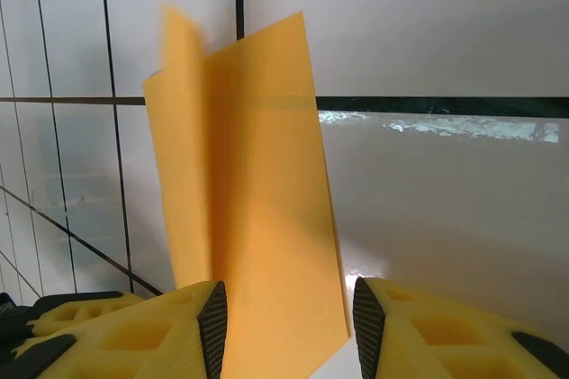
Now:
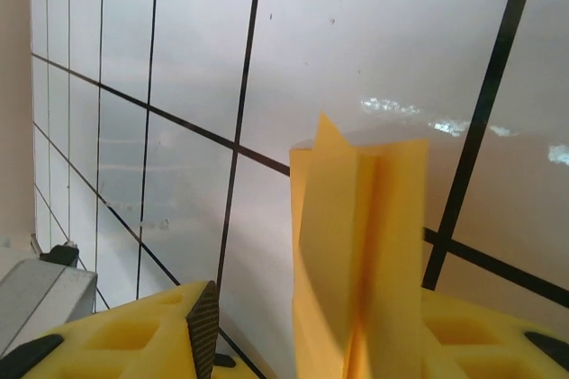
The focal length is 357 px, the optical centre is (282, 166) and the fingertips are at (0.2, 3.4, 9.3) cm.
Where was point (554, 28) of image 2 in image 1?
out of view
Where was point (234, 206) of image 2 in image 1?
[123, 157]
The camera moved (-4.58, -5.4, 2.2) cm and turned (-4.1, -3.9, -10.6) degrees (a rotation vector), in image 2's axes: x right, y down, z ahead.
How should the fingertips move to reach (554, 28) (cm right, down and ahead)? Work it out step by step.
In image 1: out of view, so can't triangulate
Estimated depth ~ 7.8 cm
Right of the camera = (x - centre x) * depth / focal length = (554 - 282) * 7.8 / 357 = 5.9 cm
Down from the camera = (y - centre y) * depth / focal length = (28 - 166) * 7.8 / 357 = -3.0 cm
From the fingertips = (right, down, depth) - fingertips = (5.9, -3.0, 7.8) - (0.2, 3.4, 9.3) = (5.7, -6.4, -1.5) cm
Between the fingers? no
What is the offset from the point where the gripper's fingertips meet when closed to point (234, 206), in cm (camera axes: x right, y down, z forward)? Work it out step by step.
In image 1: (123, 157)
Lens distortion: small
Corrected for the turn = (123, 157) rotated by (4.1, 3.9, 10.6) degrees = (157, 106)
Shift in y = 106 - 206 = -100 px
Pixels from centre = 106 - 166 = -60 px
Depth = (focal length * move down - pixels from centre * move ahead) / shift = (357 * (-5.4) - (-60) * 2.2) / (-100) = (-1927.8 - (-132)) / (-100) = -1795.8 / (-100) = 18.0 cm
Right of the camera = (x - centre x) * depth / focal length = (234 - 282) * 18.0 / 357 = -2.4 cm
Down from the camera = (y - centre y) * depth / focal length = (206 - 166) * 18.0 / 357 = 2.0 cm
From the fingertips = (right, down, depth) - fingertips = (-2.4, 2.0, 18.0) - (0.2, 3.4, 9.3) = (-2.6, -1.4, 8.7) cm
Between the fingers? no
